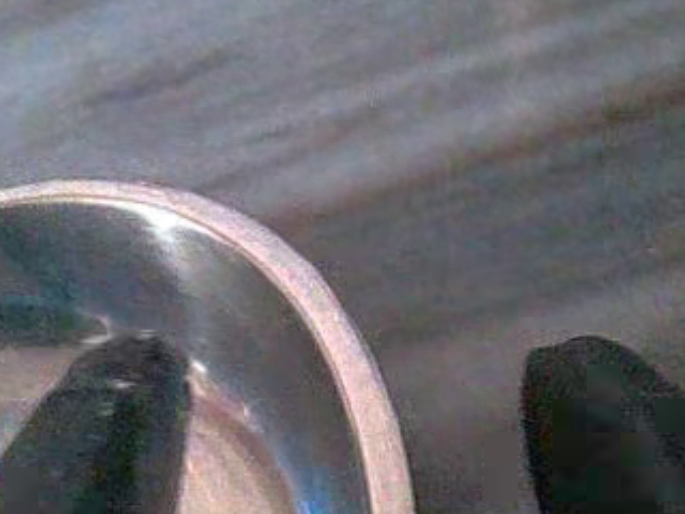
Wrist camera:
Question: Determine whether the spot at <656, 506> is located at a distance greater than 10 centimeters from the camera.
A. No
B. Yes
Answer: A

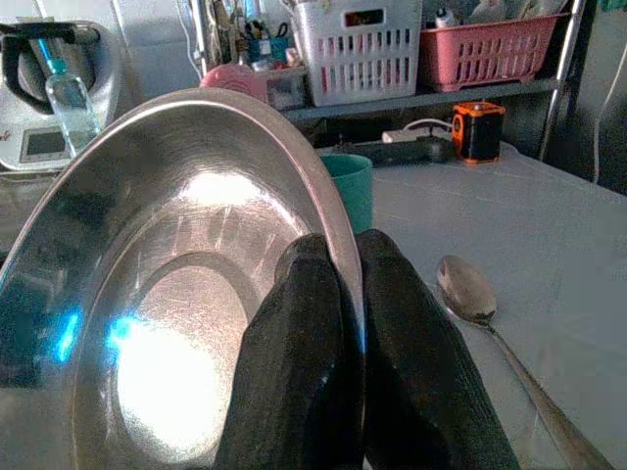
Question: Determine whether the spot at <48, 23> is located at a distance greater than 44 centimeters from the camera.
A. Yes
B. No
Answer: A

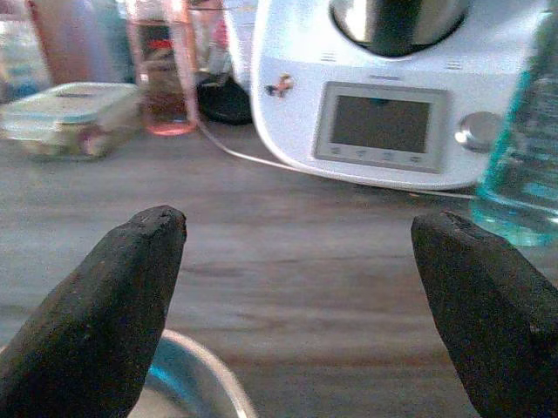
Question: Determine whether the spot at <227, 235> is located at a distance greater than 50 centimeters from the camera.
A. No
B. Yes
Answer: A

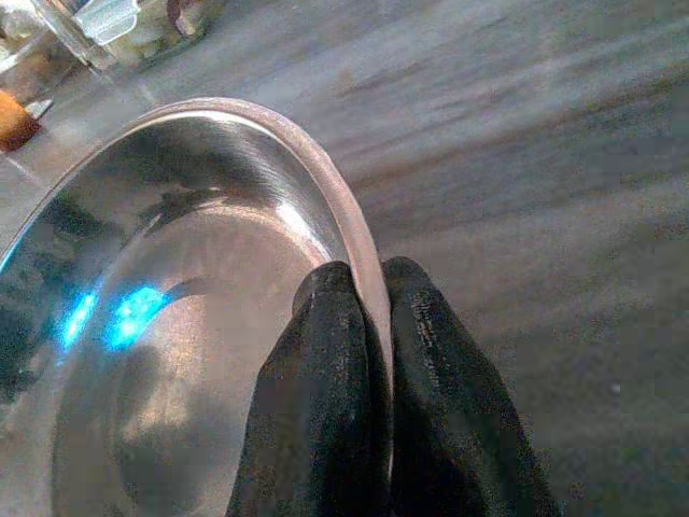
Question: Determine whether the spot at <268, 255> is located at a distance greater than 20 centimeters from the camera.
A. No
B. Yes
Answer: A

